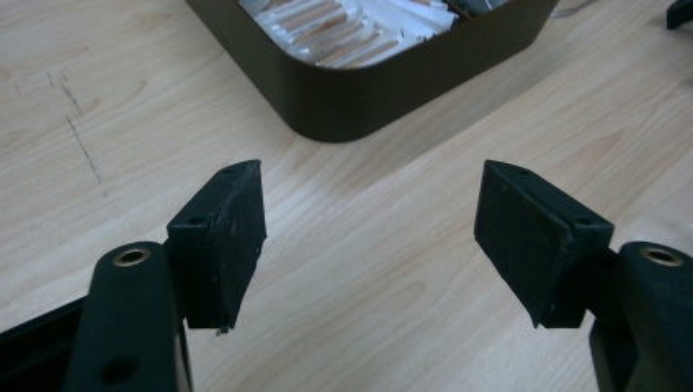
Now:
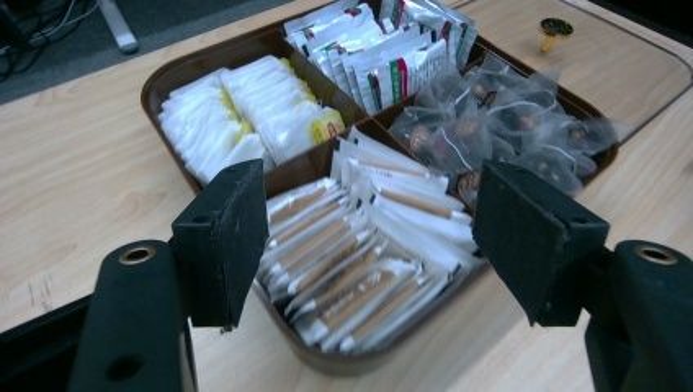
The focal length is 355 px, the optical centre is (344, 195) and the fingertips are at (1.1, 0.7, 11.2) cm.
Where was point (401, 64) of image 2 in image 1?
out of view
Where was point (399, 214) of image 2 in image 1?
[384, 0]
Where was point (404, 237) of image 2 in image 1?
[387, 15]
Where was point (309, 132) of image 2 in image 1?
out of view
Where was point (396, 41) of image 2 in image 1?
out of view
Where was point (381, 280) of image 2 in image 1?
[366, 37]
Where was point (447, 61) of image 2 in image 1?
out of view
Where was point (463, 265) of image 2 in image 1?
[437, 34]
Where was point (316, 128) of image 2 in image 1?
out of view
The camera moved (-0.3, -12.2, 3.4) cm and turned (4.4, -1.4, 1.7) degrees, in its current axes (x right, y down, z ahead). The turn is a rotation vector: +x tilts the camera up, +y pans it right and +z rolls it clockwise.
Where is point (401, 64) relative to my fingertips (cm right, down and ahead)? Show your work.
Same point in image 1: out of view, so can't triangulate
Estimated depth ≈ 26.0 cm
Right of the camera = (x - centre x) * depth / focal length = (401 - 344) * 26.0 / 355 = 4.2 cm
Down from the camera = (y - centre y) * depth / focal length = (64 - 195) * 26.0 / 355 = -9.6 cm
Offset = (right, down, depth) - fingertips = (4.2, -9.6, 26.0) - (1.1, 0.7, 11.2) = (3.1, -10.3, 14.8) cm
Between the fingers? no
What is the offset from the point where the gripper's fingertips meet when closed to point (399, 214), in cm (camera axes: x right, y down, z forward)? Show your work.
Same point in image 1: (384, 0)
Lens distortion: small
Without the rotation = (384, 0) rotated by (-4.4, 1.4, -1.7) degrees = (386, 32)
Parallax in y = 32 - 214 = -182 px
Pixels from centre = 32 - 195 = -163 px
Depth = (focal length * move down - pixels from centre * move ahead) / parallax = (355 * (-12.2) - (-163) * 3.4) / (-182) = (-4331 - (-554.2)) / (-182) = -3776.8 / (-182) = 20.8 cm
Right of the camera = (x - centre x) * depth / focal length = (399 - 344) * 20.8 / 355 = 3.2 cm
Down from the camera = (y - centre y) * depth / focal length = (214 - 195) * 20.8 / 355 = 1.1 cm
Offset = (right, down, depth) - fingertips = (3.2, 1.1, 20.8) - (1.1, 0.7, 11.2) = (2.1, 0.4, 9.6) cm
Between the fingers? no
